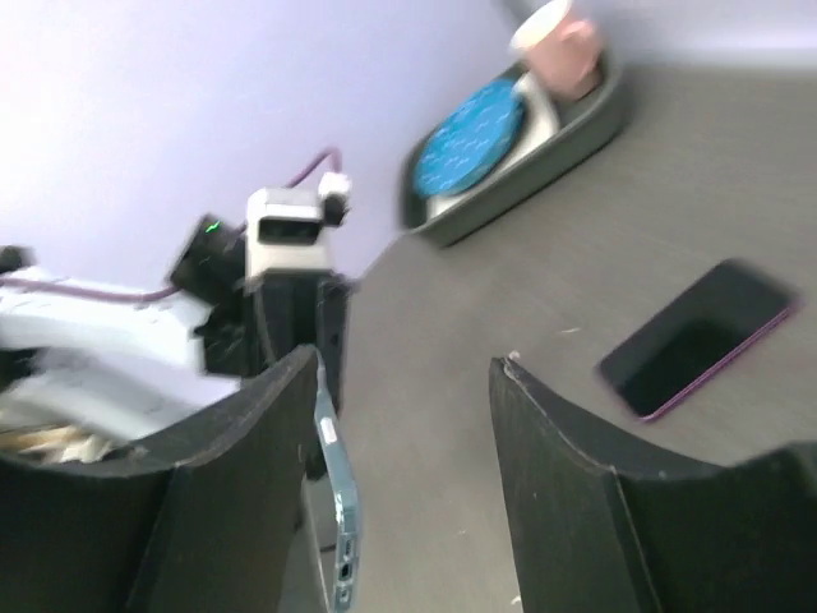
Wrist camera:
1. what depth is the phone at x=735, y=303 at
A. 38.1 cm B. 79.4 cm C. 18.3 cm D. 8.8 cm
A. 38.1 cm
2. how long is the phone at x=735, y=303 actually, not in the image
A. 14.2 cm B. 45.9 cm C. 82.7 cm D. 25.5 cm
A. 14.2 cm
